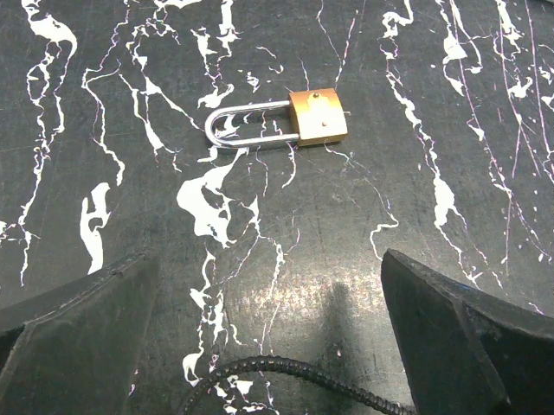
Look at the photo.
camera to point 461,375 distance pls Around 8.6 cm
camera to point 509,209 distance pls Around 20.3 cm
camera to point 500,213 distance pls Around 20.2 cm
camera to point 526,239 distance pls Around 19.7 cm
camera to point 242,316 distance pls Around 16.9 cm
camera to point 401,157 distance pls Around 20.7 cm
